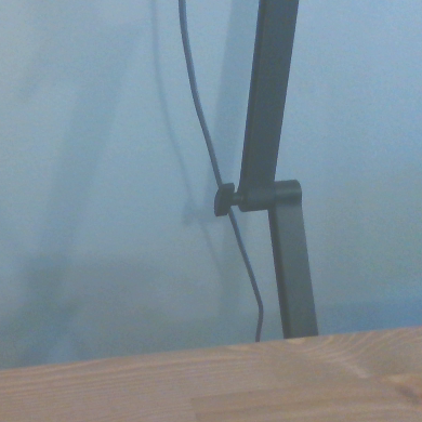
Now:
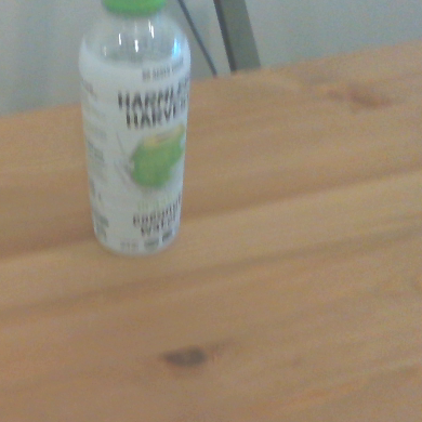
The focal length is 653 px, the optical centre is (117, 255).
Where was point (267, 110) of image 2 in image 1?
[332, 404]
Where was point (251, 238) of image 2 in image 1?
out of view
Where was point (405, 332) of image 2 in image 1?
out of view
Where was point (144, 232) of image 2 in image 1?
out of view
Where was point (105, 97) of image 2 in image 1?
out of view
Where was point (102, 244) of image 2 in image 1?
out of view
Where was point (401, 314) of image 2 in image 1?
out of view
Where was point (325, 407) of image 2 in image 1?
out of view
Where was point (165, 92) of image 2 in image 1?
out of view
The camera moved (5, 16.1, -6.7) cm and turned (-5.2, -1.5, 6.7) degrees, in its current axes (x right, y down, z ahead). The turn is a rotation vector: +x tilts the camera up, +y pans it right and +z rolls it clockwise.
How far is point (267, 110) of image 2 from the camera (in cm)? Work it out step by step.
Match in image 1: (332, 404)
Lens distortion: small
With the camera's turn undone = (332, 404) rotated by (5.2, 1.5, -6.7) degrees = (360, 317)
Parallax in y = 317 − 110 = 207 px
Pixels from centre = 317 − 255 = 62 px
Depth = (focal length × move down − pixels from centre × move ahead) / parallax = (653 × 16.1 − 62 × (-6.7)) / 207 = (10513.3 − (-415.4)) / 207 = 10928.7 / 207 = 52.8 cm
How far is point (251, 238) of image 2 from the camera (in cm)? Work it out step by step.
Match in image 1: out of view, so can't triangulate
Estimated depth ≈ 44.0 cm
